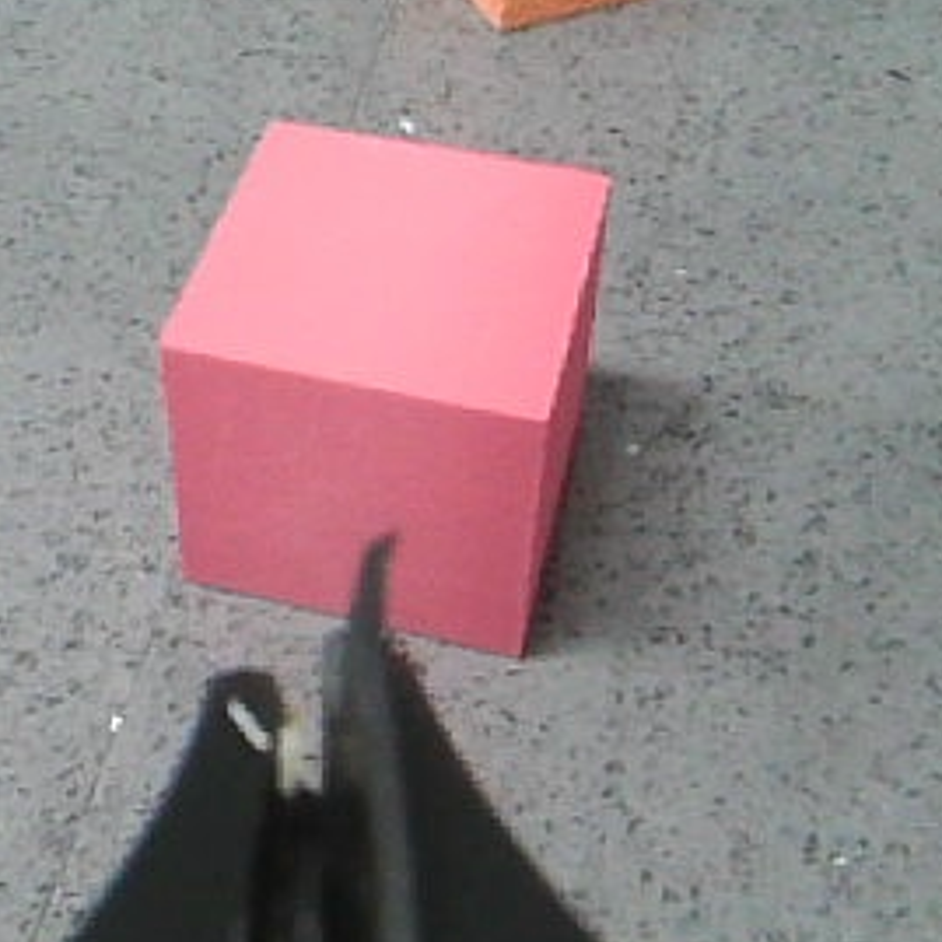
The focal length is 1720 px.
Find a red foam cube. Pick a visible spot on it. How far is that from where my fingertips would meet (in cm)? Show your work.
Where the fingertips would meet: pixel (327, 800), depth ≈ 11.7 cm
Red foam cube: pixel (376, 341), depth ≈ 26.6 cm
Ahead = object depth - fingertip depth = 26.6 - 11.7 = 14.9 cm
Right of the fingertips ≈ 1.1 cm
Down from the fingertips ≈ -3.0 cm
Total distance = √(ahead² + right² + down²) = √(14.9² + 1.1² + (-3.0)²) = 15.2 cm
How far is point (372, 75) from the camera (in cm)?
41.9
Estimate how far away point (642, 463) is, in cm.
32.6
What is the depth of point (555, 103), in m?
0.41
